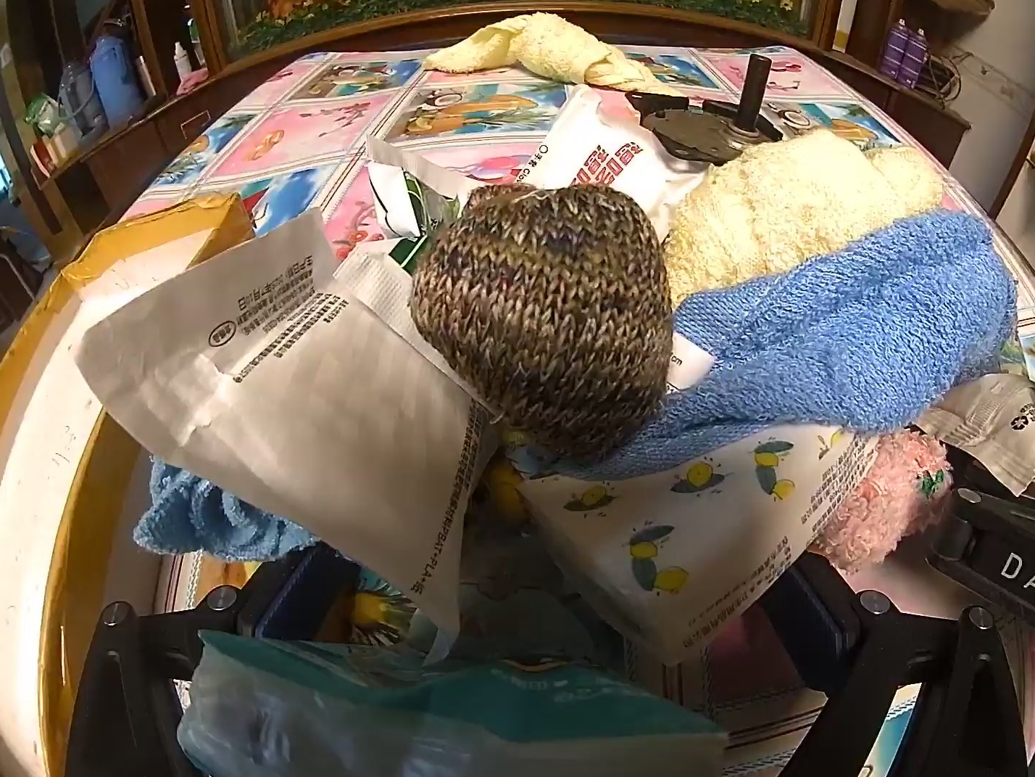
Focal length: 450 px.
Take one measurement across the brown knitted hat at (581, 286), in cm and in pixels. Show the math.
Physical size ≈ 3.9 cm
Edges: (474, 387), (650, 223)
Apparent size = sqrt((650 - 474)^2 + (387 - 223)^2) = 241 px
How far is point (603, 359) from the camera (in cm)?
6.6
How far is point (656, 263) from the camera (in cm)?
7.0
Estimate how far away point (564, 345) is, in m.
0.064
